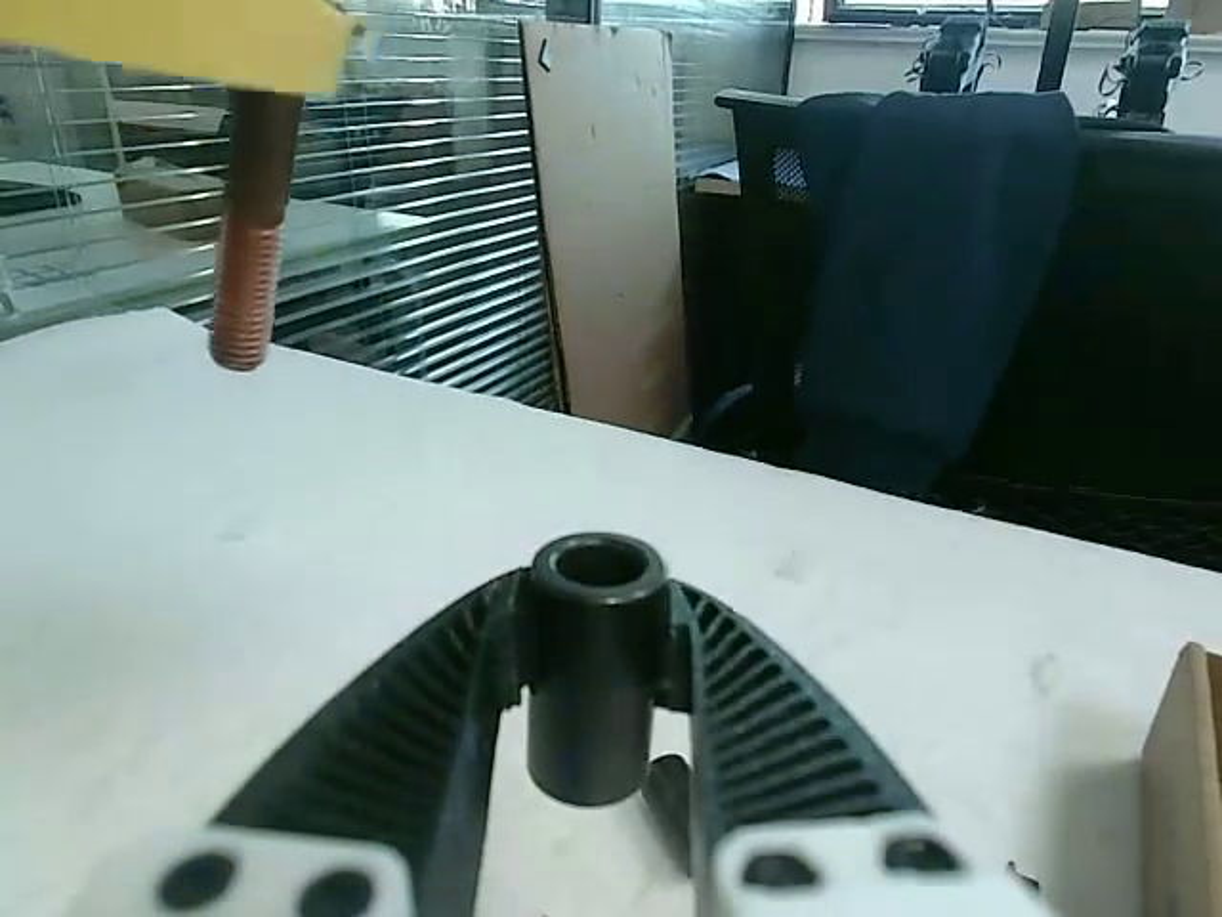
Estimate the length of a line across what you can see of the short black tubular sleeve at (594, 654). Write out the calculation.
Physical size ~ 4.2 cm
Opposite edges: (579, 805), (607, 533)
Apparent size = sqrt((607 - 579)**2 + (805 - 533)**2) = 273 px
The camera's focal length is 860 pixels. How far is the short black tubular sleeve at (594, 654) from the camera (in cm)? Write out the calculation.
Distance = focal length * physical size / apparent size = 860 * 4.2 / 273 = 13.2 cm
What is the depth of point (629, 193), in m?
1.511
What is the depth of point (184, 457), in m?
0.450
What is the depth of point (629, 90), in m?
1.441
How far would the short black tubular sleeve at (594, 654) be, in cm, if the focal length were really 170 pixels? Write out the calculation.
Distance = focal length * physical size / apparent size = 170 * 4.2 / 273 = 2.6 cm
